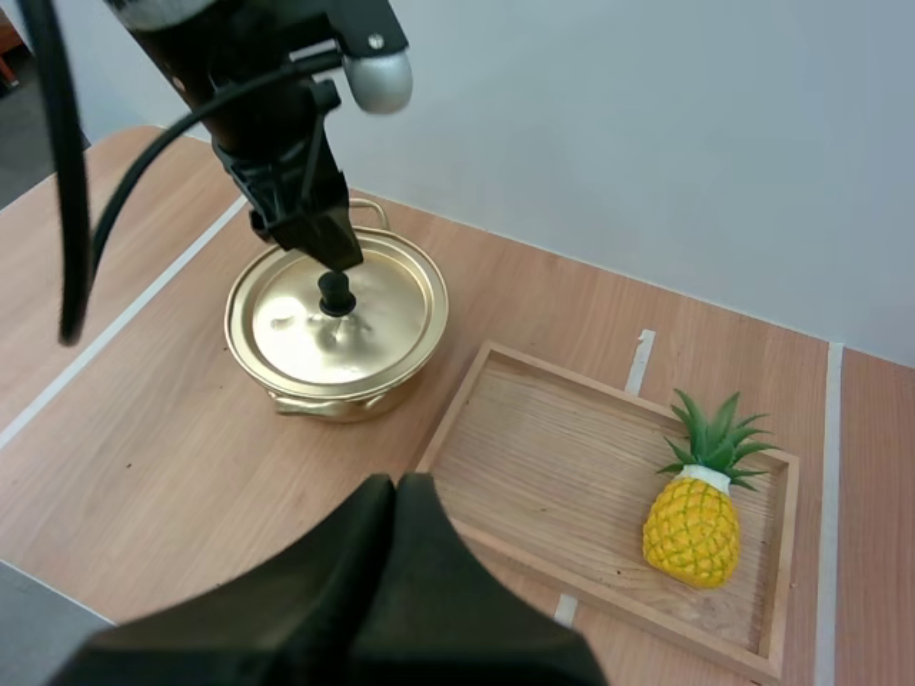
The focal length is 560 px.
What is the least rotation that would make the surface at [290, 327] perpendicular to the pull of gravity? approx. 13°
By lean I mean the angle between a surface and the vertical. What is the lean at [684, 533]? approx. 64°
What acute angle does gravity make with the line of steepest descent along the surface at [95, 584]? approx. 90°
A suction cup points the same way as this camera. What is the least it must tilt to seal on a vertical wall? approx. 54°
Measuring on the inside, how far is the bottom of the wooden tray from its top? approx. 1.6 centimetres
